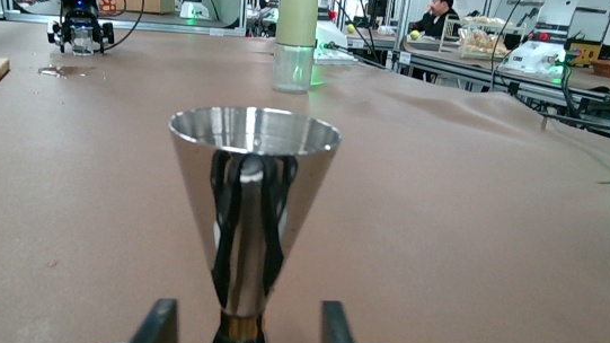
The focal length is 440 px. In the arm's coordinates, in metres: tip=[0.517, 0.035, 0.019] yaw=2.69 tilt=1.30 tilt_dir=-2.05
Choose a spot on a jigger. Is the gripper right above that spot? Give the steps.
Jigger: at (250, 219)
Going straight down, the gripper lands at: (249, 321)
Offset right in the picture ~ -0.001 m
Offset up in the picture ~ -0.028 m (as if seen from straight overhead; perspective puts the point's pixel above the landing spot)
Picture right, in the arm's axes = (cos(yaw), sin(yaw)) = (cos(2.69), sin(2.69)) = (-0.900, 0.436)
Picture up, in the arm's axes = (-sin(yaw), cos(yaw)) = (-0.436, -0.900)
Move = offset right * picture right + offset up * picture up = -0.001 * (-0.900, 0.436) + (-0.028) * (-0.436, -0.900) = (0.013, 0.025) m
New position = tip + move = (0.517, 0.035) + (0.013, 0.025) = (0.530, 0.060) m
Length of the move = sqrt(0.013**2 + 0.025**2) = 0.028 m
Lined up (within 0.02 m)? 0.028 >= 0.02, so no
